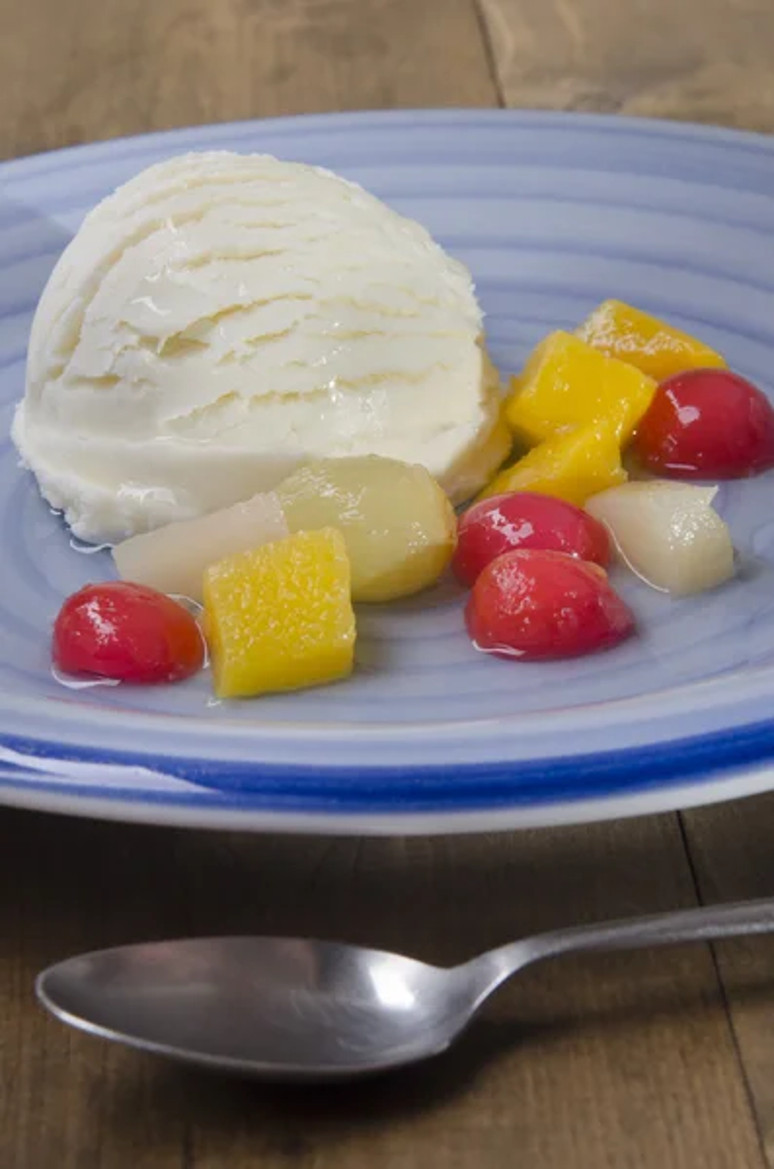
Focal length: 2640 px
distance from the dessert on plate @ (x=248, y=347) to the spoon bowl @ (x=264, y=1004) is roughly 4.6 inches
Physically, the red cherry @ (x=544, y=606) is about 0.8 inches in length.
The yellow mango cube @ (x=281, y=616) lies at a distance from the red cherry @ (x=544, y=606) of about 1.3 inches.
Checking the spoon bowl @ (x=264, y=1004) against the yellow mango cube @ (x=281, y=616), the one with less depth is the spoon bowl.
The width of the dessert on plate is 2.4 inches.
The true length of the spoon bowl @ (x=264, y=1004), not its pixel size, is 1.7 inches.
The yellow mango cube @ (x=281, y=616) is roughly 0.8 inches across.
